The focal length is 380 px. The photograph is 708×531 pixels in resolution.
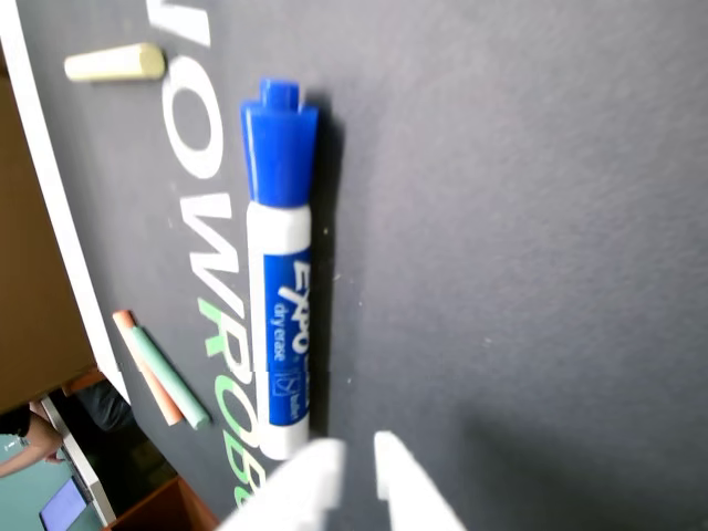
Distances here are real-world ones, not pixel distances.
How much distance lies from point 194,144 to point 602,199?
12.7 cm

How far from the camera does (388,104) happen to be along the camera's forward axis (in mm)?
81

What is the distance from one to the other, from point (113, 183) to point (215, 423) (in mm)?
140

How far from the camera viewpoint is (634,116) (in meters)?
0.056

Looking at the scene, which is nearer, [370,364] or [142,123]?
[370,364]

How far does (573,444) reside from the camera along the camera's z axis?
0.078 m

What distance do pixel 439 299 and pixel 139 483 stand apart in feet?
6.528

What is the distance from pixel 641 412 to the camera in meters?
0.067

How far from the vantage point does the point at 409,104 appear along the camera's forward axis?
0.078 metres

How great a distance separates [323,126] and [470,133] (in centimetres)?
3.8

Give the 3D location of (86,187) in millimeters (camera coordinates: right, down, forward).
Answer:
(-161, -51, 234)

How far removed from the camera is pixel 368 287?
0.102 meters

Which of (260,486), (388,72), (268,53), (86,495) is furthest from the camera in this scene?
(86,495)

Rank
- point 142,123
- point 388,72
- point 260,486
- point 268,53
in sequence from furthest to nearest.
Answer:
point 260,486 > point 142,123 > point 268,53 > point 388,72

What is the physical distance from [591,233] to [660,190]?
0.011 meters

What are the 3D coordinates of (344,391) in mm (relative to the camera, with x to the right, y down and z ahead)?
(-2, 39, 124)

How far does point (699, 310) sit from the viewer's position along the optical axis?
57 mm

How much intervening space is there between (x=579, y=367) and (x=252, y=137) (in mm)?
81

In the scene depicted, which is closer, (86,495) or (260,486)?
(260,486)

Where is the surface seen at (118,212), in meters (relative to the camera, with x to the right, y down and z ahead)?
(-0.127, -0.032, 0.211)

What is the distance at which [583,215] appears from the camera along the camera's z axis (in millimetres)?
64

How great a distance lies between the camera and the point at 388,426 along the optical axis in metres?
0.115

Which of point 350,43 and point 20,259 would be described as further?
point 20,259
